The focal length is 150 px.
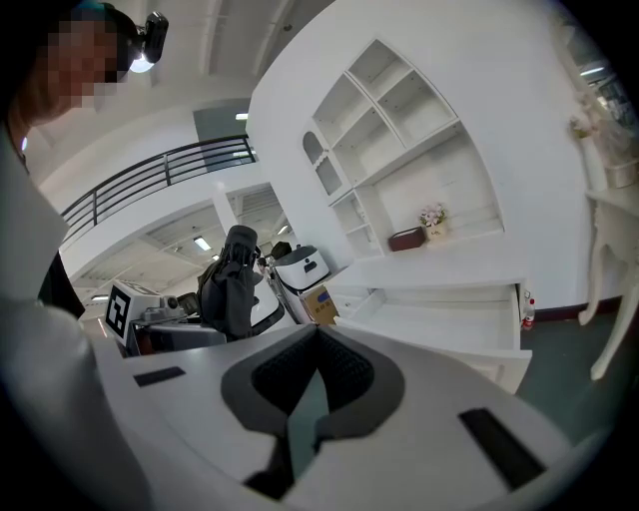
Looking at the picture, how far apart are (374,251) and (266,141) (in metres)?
2.345

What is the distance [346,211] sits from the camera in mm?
1241

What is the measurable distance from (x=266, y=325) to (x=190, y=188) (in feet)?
7.692

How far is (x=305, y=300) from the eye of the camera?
48.45 inches

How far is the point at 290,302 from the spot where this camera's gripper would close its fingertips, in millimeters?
1734

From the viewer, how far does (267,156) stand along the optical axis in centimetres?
217.8

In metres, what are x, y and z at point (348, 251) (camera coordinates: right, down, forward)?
(0.319, -0.017, 1.613)

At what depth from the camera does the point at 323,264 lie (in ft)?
5.809

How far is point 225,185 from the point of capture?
209.6cm

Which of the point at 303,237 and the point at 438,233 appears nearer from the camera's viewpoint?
the point at 438,233

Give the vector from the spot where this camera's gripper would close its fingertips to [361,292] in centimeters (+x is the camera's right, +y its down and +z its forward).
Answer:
(22.7, 15.8, 64.6)

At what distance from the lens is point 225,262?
0.524 feet

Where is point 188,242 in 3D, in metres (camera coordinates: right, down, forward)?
(-3.297, -0.265, 3.067)

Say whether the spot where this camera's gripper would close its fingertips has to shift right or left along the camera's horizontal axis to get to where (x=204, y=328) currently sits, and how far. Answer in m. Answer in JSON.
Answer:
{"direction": "left", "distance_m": 0.109}

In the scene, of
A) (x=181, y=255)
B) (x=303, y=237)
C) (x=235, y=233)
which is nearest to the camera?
(x=235, y=233)

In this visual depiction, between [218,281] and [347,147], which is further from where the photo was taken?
[347,147]

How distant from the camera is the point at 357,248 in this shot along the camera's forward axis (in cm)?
122.6

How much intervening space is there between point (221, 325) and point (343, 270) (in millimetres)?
1041

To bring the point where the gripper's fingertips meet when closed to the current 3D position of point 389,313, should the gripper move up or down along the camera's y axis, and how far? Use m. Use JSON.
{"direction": "down", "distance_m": 0.223}

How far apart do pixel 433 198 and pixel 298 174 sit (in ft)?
5.022

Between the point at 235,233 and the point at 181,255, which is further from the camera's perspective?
the point at 181,255

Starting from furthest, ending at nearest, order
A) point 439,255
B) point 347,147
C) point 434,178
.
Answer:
1. point 347,147
2. point 434,178
3. point 439,255

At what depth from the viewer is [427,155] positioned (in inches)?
26.81

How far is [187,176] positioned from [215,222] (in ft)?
4.571

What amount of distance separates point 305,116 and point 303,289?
1840mm

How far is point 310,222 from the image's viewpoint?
1.992 metres

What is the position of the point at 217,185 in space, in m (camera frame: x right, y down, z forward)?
(-1.651, -1.089, 2.034)
